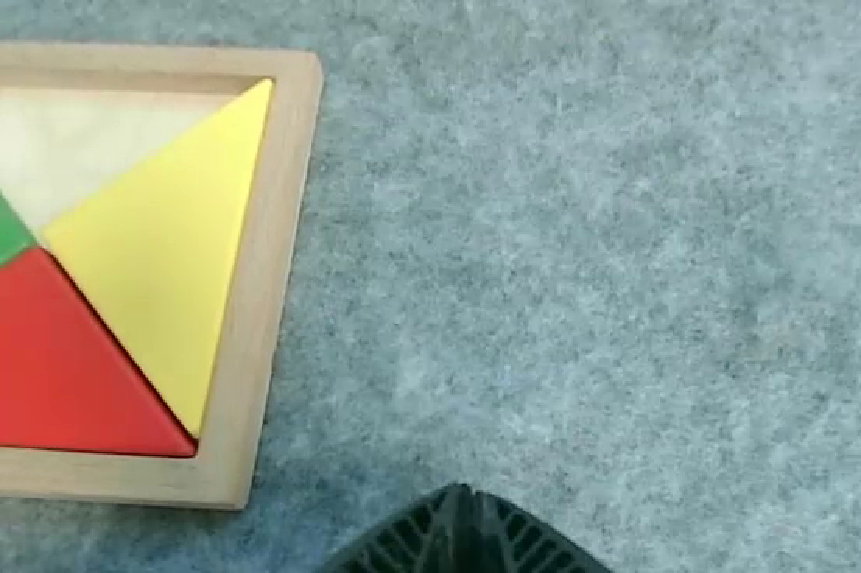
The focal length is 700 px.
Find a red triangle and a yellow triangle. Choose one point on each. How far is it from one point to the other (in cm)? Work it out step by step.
Red triangle: at (73, 393), depth: about 15.5 cm
Yellow triangle: at (150, 248), depth: about 16.6 cm
Offset in the image plane: about 3.5 cm
Depth offset = 16.6 - 15.5 = 1.1 cm
Straight-line distance = sqrt(offset in the image plane^2 + depth offset^2) = sqrt(3.5^2 + 1.1^2) = 3.7 cm
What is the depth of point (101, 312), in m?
0.161
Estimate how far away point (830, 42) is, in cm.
19.5
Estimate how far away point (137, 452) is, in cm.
15.1
